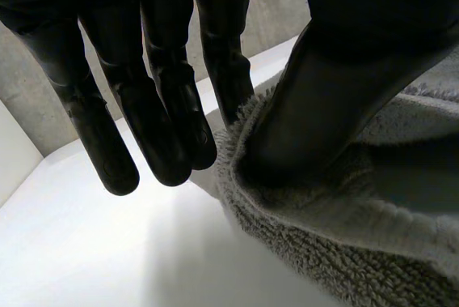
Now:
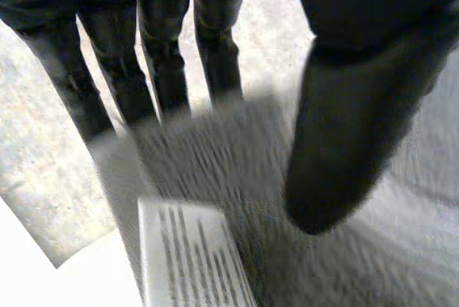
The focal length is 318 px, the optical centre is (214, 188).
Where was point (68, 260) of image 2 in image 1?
[52, 152]
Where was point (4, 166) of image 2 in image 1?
[4, 81]
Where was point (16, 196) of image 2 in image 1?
[14, 104]
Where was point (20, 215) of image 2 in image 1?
[17, 118]
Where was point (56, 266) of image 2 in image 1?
[44, 156]
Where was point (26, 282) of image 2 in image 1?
[23, 163]
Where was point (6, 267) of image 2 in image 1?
[11, 152]
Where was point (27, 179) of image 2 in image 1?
[21, 92]
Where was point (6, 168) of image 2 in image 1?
[6, 83]
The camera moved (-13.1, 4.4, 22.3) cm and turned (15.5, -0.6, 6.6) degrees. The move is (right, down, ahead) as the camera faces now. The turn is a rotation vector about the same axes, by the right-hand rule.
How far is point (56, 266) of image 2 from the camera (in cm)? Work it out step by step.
Match in image 1: (44, 156)
Lens distortion: small
Without the rotation = (44, 156) rotated by (-15.5, 0.6, -6.6) degrees = (48, 262)
Parallax in x = 48 - 56 = -8 px, too small to triangulate
Estimated depth ≈ 49.1 cm
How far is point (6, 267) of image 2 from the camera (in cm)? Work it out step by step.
Match in image 1: (11, 152)
Lens distortion: small
Without the rotation = (11, 152) rotated by (-15.5, 0.6, -6.6) degrees = (15, 262)
Parallax in x = 15 - 6 = 9 px, too small to triangulate
Estimated depth ≈ 39.0 cm
